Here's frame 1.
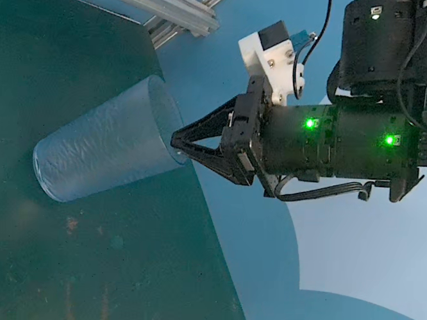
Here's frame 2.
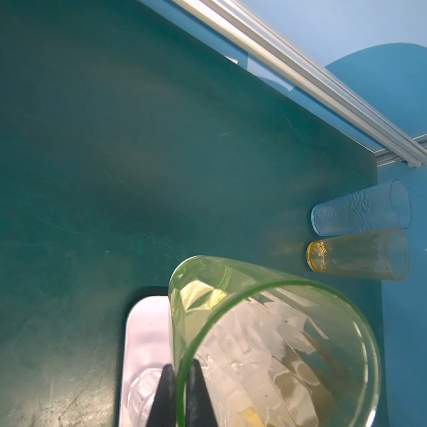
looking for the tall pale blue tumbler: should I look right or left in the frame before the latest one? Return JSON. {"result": "left"}
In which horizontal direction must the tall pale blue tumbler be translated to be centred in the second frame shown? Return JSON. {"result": "left"}
